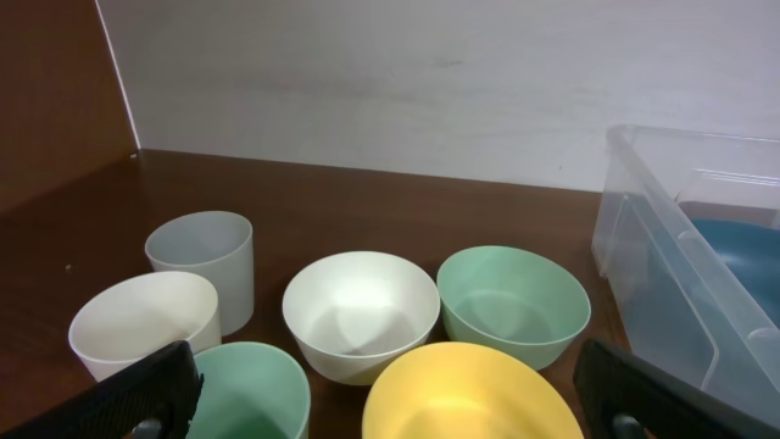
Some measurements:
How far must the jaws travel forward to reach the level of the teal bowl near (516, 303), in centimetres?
approx. 22.5 cm

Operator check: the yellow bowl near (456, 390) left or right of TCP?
right

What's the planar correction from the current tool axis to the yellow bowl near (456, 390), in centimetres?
right by 4.4 cm / down by 14.8 cm

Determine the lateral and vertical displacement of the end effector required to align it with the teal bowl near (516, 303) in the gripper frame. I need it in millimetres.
right by 115 mm / down by 158 mm

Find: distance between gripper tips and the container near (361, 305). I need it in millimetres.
approx. 263 mm

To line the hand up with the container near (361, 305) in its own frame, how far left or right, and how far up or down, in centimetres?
left by 2.7 cm / down by 15.1 cm

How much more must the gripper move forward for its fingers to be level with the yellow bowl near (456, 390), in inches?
approx. 4.6 in

